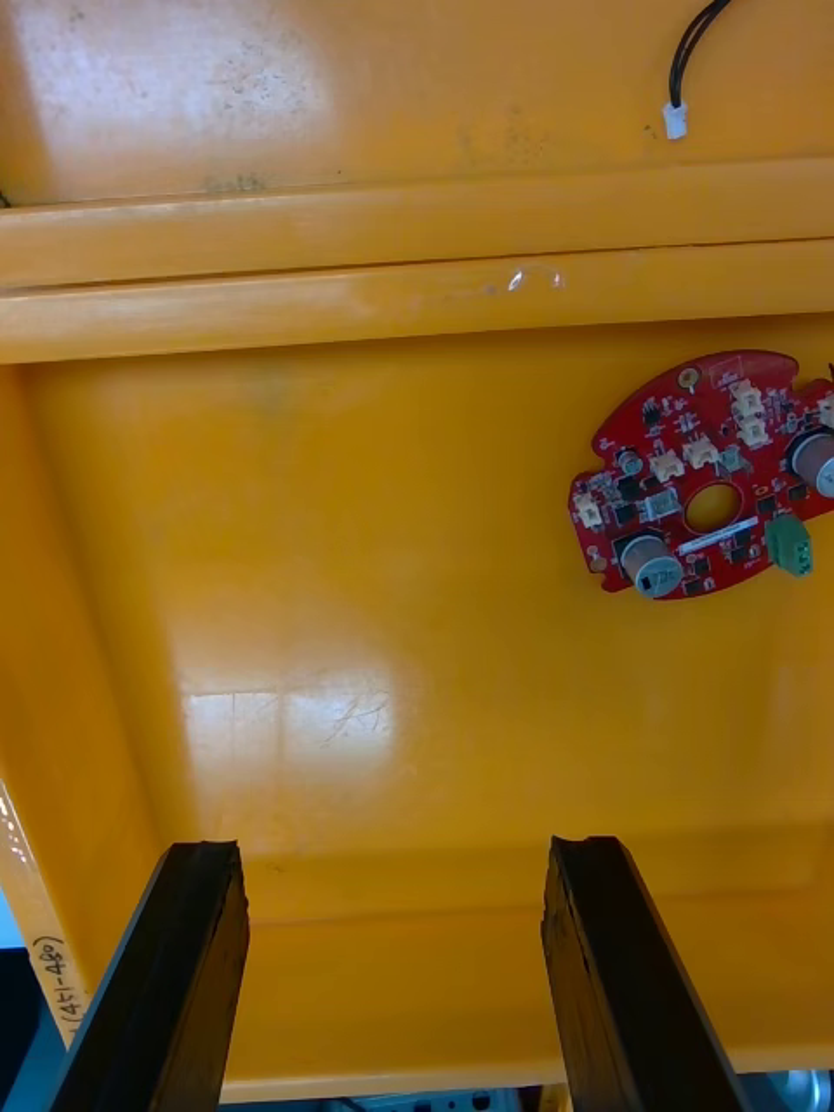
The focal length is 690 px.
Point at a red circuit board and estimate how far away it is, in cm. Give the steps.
Location: (702, 410)
Opposite edges: (581, 475), (794, 475)
Apparent size = 794 − 581 = 213 px
Real size ≈ 7.0 cm
Distance from the camera = focal length × real size / apparent size = 690 × 7.0 / 213 = 22.7 cm
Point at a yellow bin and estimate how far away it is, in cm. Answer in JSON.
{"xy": [296, 400], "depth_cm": 22.0}
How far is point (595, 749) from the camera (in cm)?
28.2
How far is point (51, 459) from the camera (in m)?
0.227
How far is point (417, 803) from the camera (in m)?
0.292
